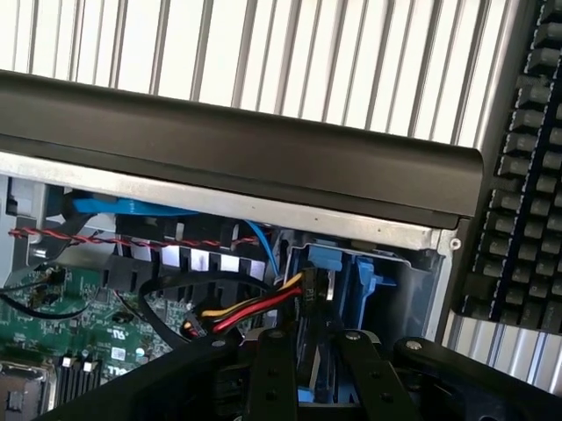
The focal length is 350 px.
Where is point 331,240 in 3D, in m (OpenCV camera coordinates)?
(0.025, 0.013, 0.174)

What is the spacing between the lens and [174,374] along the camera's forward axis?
86mm

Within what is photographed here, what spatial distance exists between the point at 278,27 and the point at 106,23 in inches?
6.40

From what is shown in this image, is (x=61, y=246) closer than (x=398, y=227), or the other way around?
(x=398, y=227)

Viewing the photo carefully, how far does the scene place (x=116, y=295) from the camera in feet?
1.006

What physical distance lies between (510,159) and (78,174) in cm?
30.8

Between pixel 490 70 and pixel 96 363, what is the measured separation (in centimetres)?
45.4

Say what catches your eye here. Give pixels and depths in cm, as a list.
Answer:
- black keyboard [527,175]: 28.1 cm

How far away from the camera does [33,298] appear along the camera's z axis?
0.320 meters

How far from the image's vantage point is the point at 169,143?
153 millimetres

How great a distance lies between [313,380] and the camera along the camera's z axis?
0.582 ft

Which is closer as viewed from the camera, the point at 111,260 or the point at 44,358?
the point at 111,260

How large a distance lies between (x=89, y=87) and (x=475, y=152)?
17.9 cm

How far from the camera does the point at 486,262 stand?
0.287m

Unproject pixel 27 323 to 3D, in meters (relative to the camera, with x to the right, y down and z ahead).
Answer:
(-0.247, 0.106, 0.333)

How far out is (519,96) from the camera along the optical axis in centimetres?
28.0

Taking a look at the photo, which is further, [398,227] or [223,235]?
[223,235]

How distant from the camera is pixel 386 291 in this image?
22.0 cm
